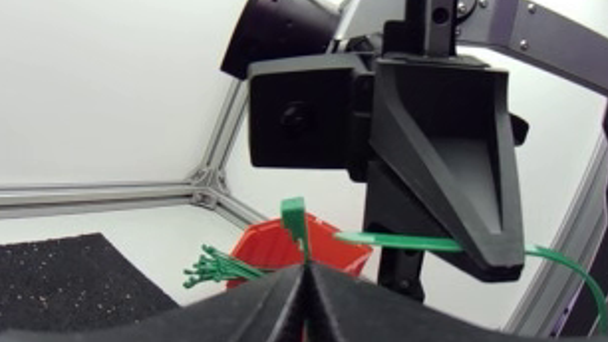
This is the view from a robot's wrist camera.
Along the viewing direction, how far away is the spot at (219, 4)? ~81.8 cm
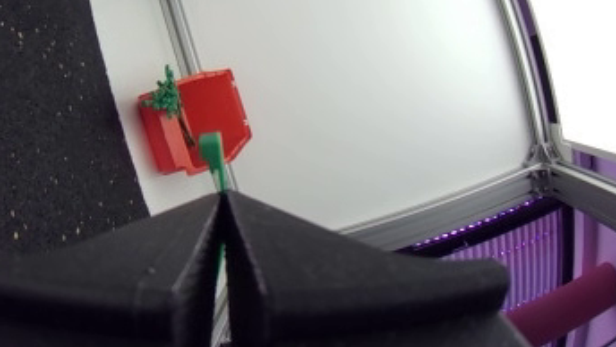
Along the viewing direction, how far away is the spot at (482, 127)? ~88.7 cm
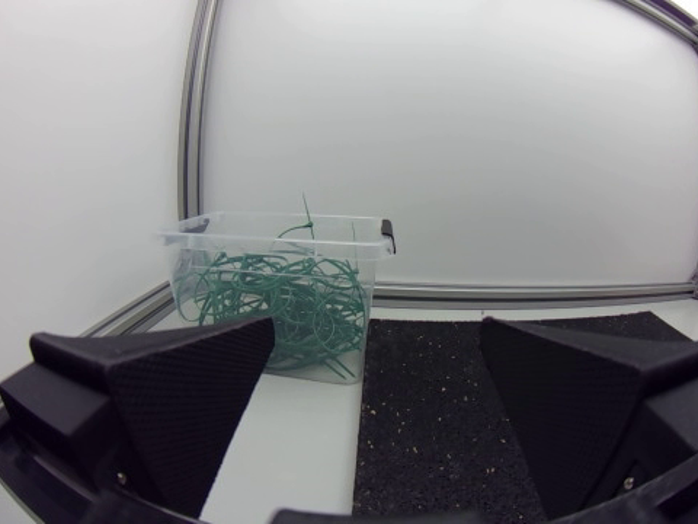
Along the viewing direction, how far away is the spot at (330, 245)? ~30.7 cm
